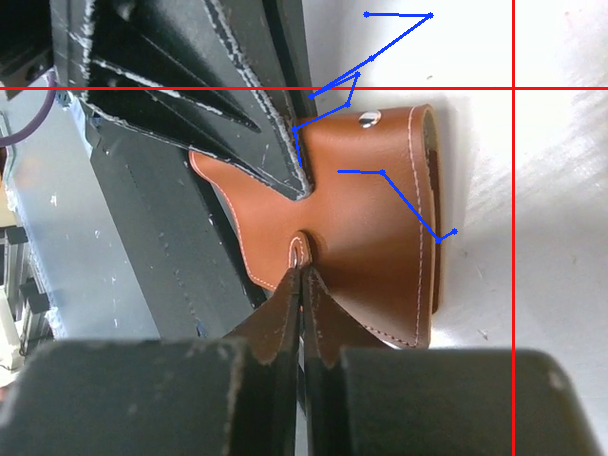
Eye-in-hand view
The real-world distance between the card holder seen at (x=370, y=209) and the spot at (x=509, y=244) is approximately 46 millimeters.
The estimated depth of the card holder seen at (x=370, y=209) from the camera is 128 millimeters.
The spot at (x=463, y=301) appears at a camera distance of 133 millimeters.
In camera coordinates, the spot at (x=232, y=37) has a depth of 94 millimeters.
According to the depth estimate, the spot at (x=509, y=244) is 120 millimeters from the camera.
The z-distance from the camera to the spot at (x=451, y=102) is 121 millimeters.
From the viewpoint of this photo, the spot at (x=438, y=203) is 126 millimeters away.
